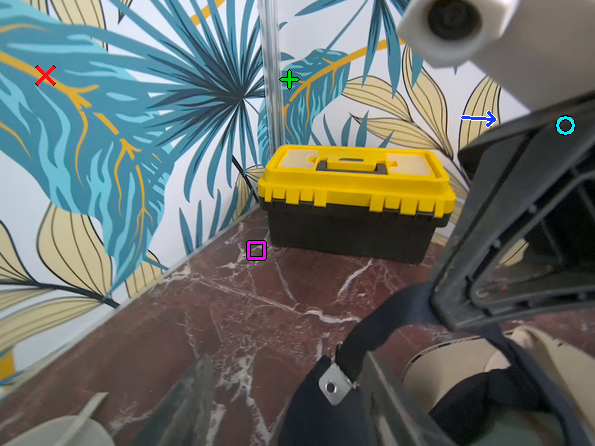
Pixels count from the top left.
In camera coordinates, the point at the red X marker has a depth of 31.9 cm.
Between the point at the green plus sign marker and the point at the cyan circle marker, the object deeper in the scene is the point at the green plus sign marker.
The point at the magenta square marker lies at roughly 57.6 cm from the camera.
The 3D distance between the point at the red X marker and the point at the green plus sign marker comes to 49.8 cm.
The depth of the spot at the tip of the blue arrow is 48.1 cm.
